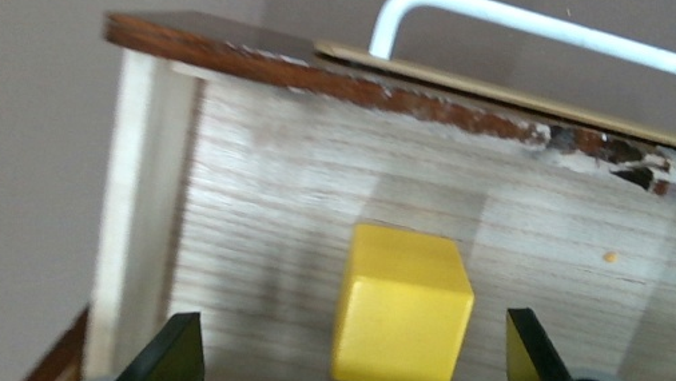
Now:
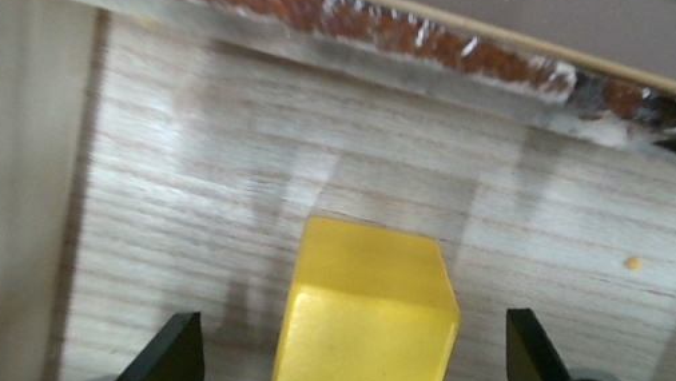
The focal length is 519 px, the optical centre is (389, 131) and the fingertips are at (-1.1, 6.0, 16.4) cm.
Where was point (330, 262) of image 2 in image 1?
[374, 259]
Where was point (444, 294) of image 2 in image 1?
[461, 282]
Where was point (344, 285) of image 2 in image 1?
[385, 276]
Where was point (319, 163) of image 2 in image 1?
[364, 183]
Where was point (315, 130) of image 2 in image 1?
[361, 158]
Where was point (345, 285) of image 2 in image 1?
[386, 275]
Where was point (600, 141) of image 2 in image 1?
[575, 169]
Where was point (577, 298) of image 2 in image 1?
[566, 285]
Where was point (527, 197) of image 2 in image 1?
[525, 206]
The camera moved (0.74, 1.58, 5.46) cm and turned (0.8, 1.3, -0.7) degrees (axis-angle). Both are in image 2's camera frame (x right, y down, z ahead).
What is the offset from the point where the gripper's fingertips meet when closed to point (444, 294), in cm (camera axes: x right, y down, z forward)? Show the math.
Match in image 1: (461, 282)
Lens distortion: small
Corrected for the turn = (461, 282) rotated by (-0.8, -1.3, 0.7) degrees = (447, 290)
Shift in y = 290 − 294 = -4 px, too small to triangulate
Depth ≈ 15.3 cm
Right of the camera = (x − centre x) × depth ÷ focal length = (444 − 389) × 15.3 ÷ 519 = 1.6 cm
Down from the camera = (y − centre y) × depth ÷ focal length = (294 − 131) × 15.3 ÷ 519 = 4.8 cm
From the fingertips = (right, down, depth) − fingertips = (1.6, 4.8, 15.3) − (-1.1, 6.0, 16.4) = (2.7, -1.2, -1.1) cm
Between the fingers? maybe
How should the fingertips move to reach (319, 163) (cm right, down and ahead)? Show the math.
Match in image 1: (364, 183)
Lens distortion: small
Corrected for the turn = (364, 183) rotated by (-0.8, -1.3, 0.7) degrees = (351, 190)
Shift in x = 351 − 319 = 32 px
Pixels from centre = 351 − 389 = -38 px
Depth = (focal length × move right − pixels from centre × move ahead) ÷ shift = (519 × 0.74 − (-38) × 5.46) ÷ 32 = (384.06 − (-207.48)) ÷ 32 = 591.54 ÷ 32 = 18.5 cm
Right of the camera = (x − centre x) × depth ÷ focal length = (319 − 389) × 18.5 ÷ 519 = -2.5 cm
Down from the camera = (y − centre y) × depth ÷ focal length = (163 − 131) × 18.5 ÷ 519 = 1.1 cm
From the fingertips = (right, down, depth) − fingertips = (-2.5, 1.1, 18.5) − (-1.1, 6.0, 16.4) = (-1.4, -4.9, 2.1) cm
Between the fingers? no
